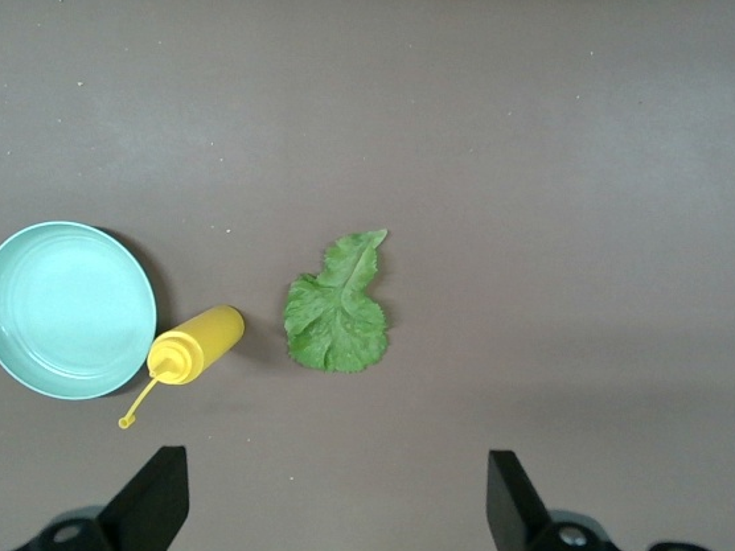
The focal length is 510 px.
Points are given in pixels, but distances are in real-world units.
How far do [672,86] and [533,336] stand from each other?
29.8 centimetres

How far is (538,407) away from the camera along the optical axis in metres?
0.570

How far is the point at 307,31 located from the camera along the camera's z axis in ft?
1.752

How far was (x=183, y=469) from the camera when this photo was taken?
0.147 meters

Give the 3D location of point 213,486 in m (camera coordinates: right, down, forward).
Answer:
(-0.182, 0.250, 0.604)

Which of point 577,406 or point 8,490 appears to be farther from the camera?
point 8,490

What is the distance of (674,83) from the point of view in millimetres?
521

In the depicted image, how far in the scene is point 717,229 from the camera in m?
0.536

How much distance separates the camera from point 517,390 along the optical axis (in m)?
0.569

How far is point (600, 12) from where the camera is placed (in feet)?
1.694

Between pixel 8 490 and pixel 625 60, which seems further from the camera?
pixel 8 490

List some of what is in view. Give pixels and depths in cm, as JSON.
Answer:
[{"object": "green lettuce leaf", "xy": [337, 309], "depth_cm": 55.6}, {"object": "yellow squeeze bottle", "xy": [194, 342], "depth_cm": 44.0}, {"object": "mint-green plate", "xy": [66, 307], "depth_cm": 58.0}]

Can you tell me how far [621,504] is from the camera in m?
0.579

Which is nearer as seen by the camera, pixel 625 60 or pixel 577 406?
pixel 625 60

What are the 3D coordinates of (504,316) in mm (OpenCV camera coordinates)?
(150, 45, 560)

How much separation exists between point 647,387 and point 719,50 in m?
0.363

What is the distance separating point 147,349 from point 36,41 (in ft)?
1.154

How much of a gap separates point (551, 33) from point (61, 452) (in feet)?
2.380
